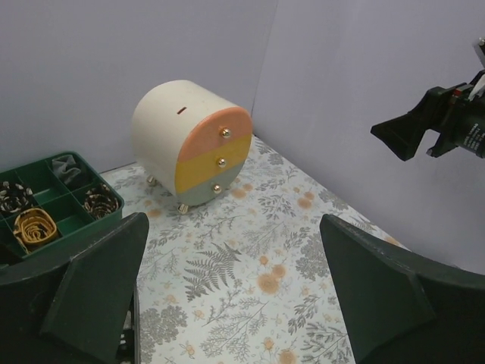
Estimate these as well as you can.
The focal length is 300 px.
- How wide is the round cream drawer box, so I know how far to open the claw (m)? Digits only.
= 0.274
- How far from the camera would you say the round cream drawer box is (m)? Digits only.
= 0.556
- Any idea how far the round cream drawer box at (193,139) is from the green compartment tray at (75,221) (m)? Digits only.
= 0.315
